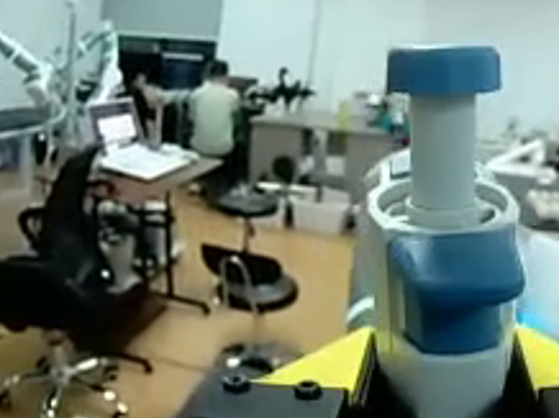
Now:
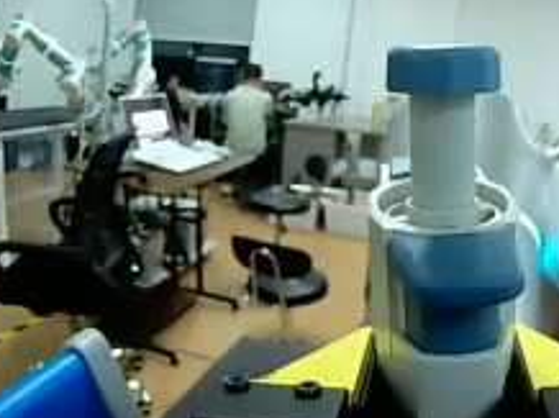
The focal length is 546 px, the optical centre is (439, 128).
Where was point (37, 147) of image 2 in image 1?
[4, 148]
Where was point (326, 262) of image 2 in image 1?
[296, 266]
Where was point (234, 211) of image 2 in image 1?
[202, 212]
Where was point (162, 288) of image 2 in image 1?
[134, 294]
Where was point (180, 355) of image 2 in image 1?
[154, 362]
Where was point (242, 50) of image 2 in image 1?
[208, 45]
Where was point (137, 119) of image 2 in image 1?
[103, 126]
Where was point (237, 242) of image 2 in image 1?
[206, 250]
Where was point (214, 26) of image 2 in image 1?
[179, 22]
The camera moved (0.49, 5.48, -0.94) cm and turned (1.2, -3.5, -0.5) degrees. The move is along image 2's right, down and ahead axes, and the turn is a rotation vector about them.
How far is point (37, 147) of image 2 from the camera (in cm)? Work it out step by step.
Same point in image 1: (4, 148)
Lens distortion: too large to triangulate
Depth: about 415.7 cm
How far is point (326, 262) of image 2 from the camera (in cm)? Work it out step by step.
Same point in image 1: (296, 266)
Lens distortion: too large to triangulate
Depth: about 322.7 cm
